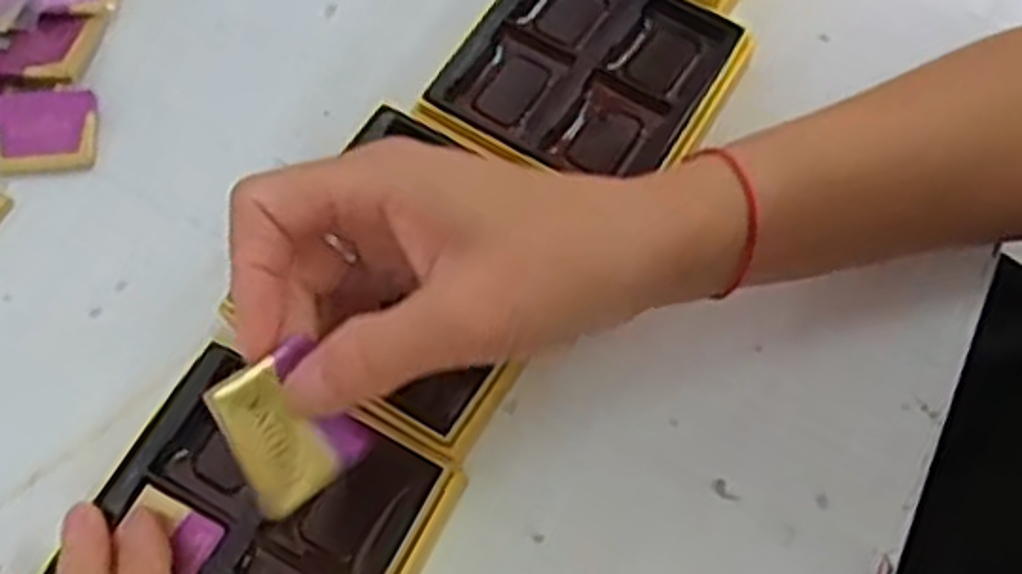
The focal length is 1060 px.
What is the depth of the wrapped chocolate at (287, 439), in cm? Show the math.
Edges: (241, 369), (318, 493)
Actual size ≈ 4.0 cm
Size in the image = √((318 - 241)² + (493 - 369)²) = 146 px
Distance = focal length · actual size / size in the image = 1060 · 4.0 / 146 = 29.0 cm
